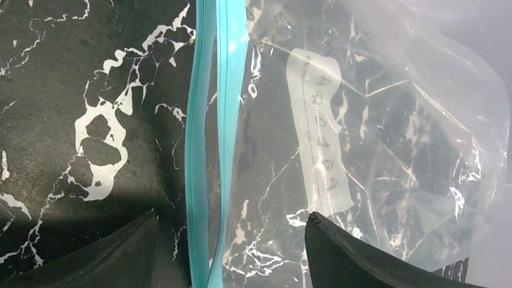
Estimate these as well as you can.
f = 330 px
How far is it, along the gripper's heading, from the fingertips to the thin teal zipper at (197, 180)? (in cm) 2.2 cm
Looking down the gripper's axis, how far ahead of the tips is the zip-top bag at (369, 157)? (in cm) 11.4 cm
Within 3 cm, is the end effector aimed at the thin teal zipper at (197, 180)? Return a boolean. true
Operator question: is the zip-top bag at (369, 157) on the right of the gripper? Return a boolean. true
